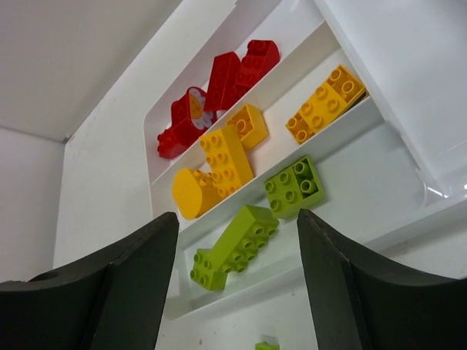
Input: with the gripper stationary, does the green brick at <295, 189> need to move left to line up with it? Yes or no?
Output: yes
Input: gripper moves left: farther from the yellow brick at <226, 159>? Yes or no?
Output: no
